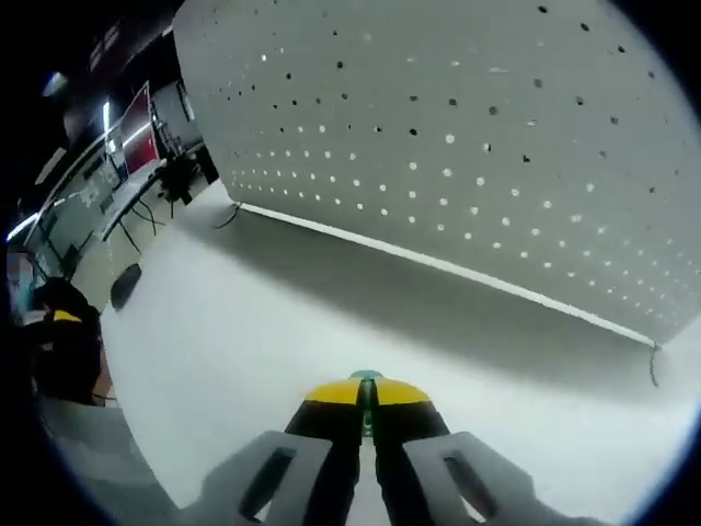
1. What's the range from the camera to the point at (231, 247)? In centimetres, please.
28.3 centimetres
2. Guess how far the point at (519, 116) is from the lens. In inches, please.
3.5 inches
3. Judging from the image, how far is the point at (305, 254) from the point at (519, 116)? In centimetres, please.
23.8 centimetres
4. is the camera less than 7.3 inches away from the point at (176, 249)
No
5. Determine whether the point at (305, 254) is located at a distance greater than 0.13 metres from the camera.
Yes
